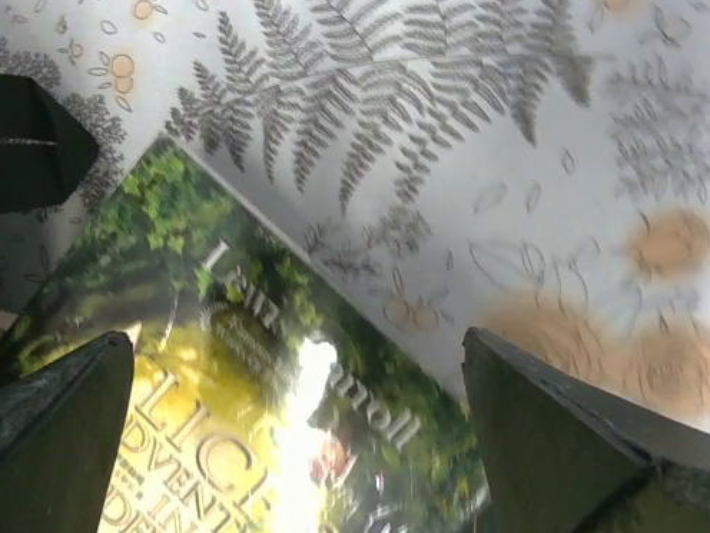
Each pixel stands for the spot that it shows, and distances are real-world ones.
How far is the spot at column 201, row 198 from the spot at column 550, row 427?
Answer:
12.9 centimetres.
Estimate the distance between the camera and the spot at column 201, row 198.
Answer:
19.0 centimetres.
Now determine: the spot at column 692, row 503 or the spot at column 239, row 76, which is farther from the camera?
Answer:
The spot at column 239, row 76.
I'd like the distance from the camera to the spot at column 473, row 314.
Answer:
21.3 centimetres.
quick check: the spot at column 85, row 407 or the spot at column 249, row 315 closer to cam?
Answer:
The spot at column 85, row 407.
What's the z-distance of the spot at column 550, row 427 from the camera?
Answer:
9.9 centimetres.
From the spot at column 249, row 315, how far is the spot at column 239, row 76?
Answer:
9.8 centimetres.
